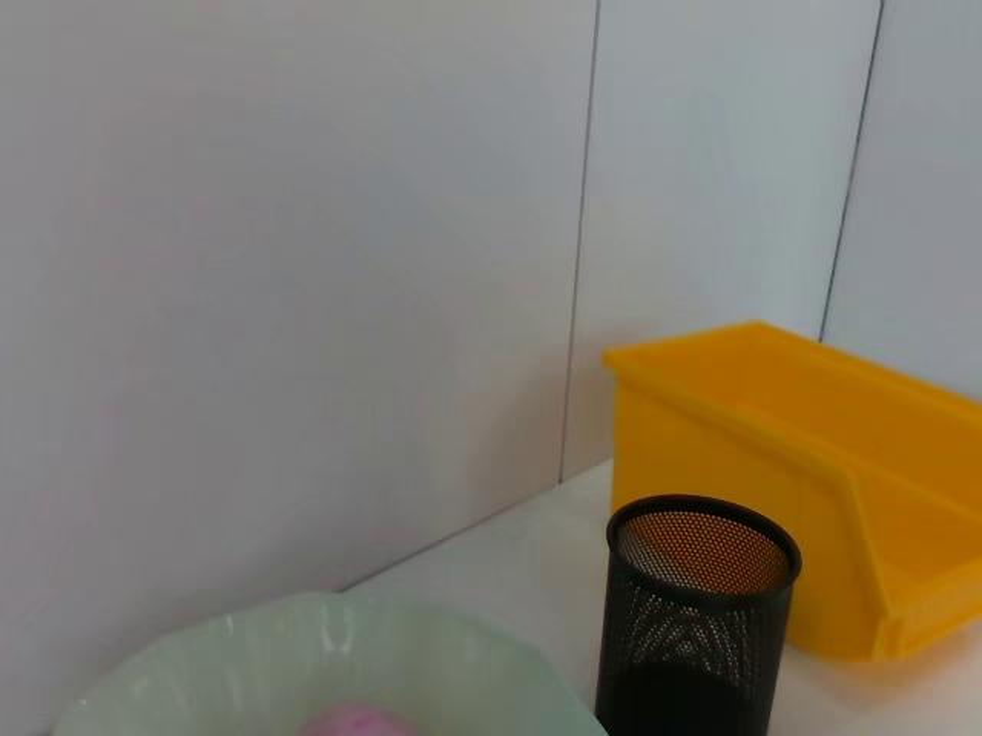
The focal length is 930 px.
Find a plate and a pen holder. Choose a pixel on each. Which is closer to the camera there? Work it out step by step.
Plate: pixel (309, 646), depth ≈ 42.8 cm
Pen holder: pixel (698, 615), depth ≈ 37.7 cm
Comparison: 37.7 < 42.8
Answer: pen holder
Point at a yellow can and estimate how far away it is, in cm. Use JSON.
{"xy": [813, 462], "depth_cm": 45.7}
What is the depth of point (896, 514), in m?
0.564
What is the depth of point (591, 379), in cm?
65.4
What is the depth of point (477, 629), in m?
0.425
